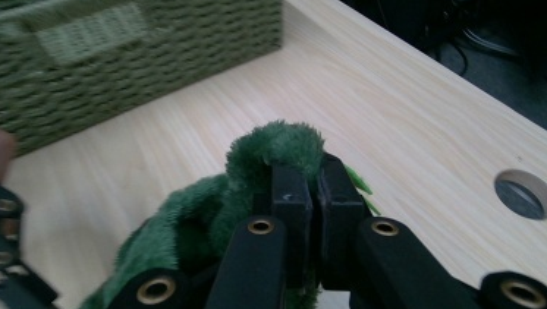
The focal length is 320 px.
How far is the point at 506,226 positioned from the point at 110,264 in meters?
0.313

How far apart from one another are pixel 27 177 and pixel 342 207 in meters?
0.321

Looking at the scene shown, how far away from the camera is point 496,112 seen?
1.085ft

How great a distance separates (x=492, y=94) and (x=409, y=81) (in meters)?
1.256

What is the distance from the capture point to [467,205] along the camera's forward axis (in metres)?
0.268

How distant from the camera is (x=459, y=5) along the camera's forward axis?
1379mm

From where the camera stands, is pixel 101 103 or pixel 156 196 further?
pixel 101 103

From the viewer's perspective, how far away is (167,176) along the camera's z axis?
0.939ft

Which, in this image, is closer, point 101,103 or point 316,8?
point 101,103

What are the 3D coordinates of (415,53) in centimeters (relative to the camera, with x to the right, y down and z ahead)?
(17.4, -12.4, 38.9)

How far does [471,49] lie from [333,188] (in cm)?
179.7

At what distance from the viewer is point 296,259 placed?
7.5 centimetres

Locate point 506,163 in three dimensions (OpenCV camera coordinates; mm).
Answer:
(215, 8, 292)

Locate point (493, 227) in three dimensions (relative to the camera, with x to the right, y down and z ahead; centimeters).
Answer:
(17.7, 5.9, 25.6)

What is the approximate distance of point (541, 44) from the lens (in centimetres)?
117.2

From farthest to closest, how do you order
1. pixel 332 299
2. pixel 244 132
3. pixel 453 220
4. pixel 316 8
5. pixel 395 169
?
1. pixel 316 8
2. pixel 244 132
3. pixel 395 169
4. pixel 453 220
5. pixel 332 299

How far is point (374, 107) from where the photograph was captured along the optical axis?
33.5 centimetres

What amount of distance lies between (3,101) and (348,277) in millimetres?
311

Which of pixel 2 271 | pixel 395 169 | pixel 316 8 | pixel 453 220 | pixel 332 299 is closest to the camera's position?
pixel 2 271

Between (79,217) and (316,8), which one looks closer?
(79,217)

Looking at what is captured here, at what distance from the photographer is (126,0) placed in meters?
0.262

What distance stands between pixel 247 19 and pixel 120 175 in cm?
20.3

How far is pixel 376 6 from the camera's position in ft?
4.260
